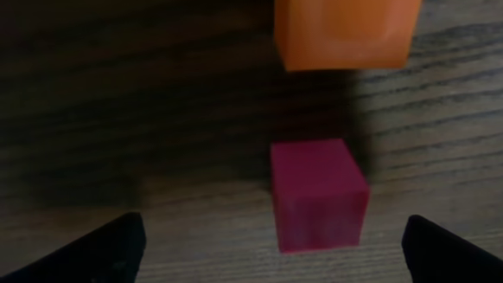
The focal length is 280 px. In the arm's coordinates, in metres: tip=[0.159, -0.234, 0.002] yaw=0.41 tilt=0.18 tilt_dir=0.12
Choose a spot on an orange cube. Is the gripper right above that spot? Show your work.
Orange cube: at (350, 18)
Spot straight below the gripper: (266, 199)
Gap right in the picture ≈ 0.014 m
Gap up in the picture ≈ 0.070 m
Picture right, in the arm's axes = (cos(yaw), sin(yaw)) = (cos(0.41), sin(0.41)) = (0.917, 0.399)
Picture up, in the arm's axes = (-sin(yaw), cos(yaw)) = (-0.399, 0.917)
Move = gap right · picture right + gap up · picture up = 0.014 · (0.917, 0.399) + 0.070 · (-0.399, 0.917) = (-0.015, 0.070) m
Target = tip + move = (0.159, -0.234) + (-0.015, 0.070) = (0.144, -0.164) m
Distance to move = √((-0.015)² + 0.070²) = 0.072 m
Lined up (within 0.02 m)? 0.072 ≥ 0.02, so no
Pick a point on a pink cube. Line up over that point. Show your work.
Pink cube: at (319, 193)
Spot straight below the gripper: (266, 199)
Gap right in the picture ≈ 0.013 m
Gap up in the picture ≈ 0.025 m
Picture right, in the arm's axes = (cos(yaw), sin(yaw)) = (cos(0.41), sin(0.41)) = (0.917, 0.399)
Picture up, in the arm's axes = (-sin(yaw), cos(yaw)) = (-0.399, 0.917)
Move = gap right · picture right + gap up · picture up = 0.013 · (0.917, 0.399) + 0.025 · (-0.399, 0.917) = (0.002, 0.028) m
Target = tip + move = (0.159, -0.234) + (0.002, 0.028) = (0.161, -0.206) m
Distance to move = √(0.002² + 0.028²) = 0.028 m
Lined up before moving (within 0.02 m)? 0.028 ≥ 0.02, so no
